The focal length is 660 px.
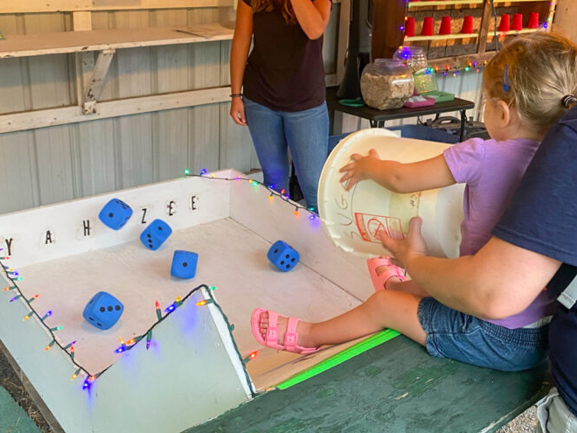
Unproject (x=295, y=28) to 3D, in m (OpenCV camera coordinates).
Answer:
(0.03, -0.72, 2.49)

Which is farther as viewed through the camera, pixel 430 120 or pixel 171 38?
pixel 430 120

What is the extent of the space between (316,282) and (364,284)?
212mm

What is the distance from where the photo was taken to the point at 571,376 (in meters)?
0.98

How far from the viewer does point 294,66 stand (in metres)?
2.52

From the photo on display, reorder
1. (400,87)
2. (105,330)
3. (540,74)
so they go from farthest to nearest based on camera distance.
(400,87) → (105,330) → (540,74)

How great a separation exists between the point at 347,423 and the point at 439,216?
456 millimetres

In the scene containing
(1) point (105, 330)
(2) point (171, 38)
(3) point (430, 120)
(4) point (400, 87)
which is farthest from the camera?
(3) point (430, 120)

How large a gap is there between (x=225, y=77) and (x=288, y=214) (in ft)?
3.96

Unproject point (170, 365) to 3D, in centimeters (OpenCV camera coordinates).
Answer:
(-26, 34, 153)

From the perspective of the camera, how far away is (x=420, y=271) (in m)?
1.12

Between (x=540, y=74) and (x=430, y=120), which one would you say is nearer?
(x=540, y=74)

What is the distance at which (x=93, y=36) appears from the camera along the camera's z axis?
2893mm

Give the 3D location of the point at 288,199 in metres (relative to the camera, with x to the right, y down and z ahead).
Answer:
(0.00, -0.07, 2.74)

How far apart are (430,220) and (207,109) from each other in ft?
8.10

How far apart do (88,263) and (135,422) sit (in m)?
1.13

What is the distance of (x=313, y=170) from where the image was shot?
2699 millimetres

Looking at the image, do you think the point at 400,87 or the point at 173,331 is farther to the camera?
the point at 400,87

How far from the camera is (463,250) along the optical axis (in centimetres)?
128

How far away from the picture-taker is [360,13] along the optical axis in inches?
144

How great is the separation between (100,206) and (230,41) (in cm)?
128

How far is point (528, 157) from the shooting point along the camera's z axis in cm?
118

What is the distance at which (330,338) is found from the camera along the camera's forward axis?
1.58m
